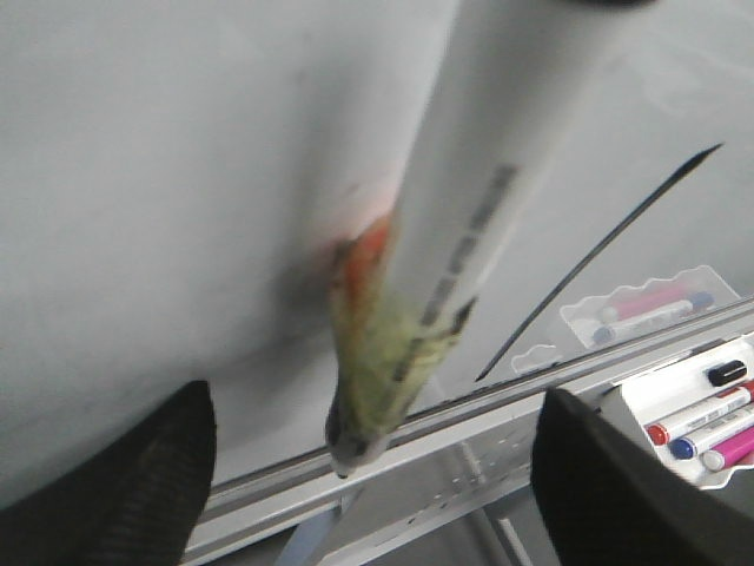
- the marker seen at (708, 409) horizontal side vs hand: right
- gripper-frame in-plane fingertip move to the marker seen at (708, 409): 0.261 m to the right, 0.197 m down
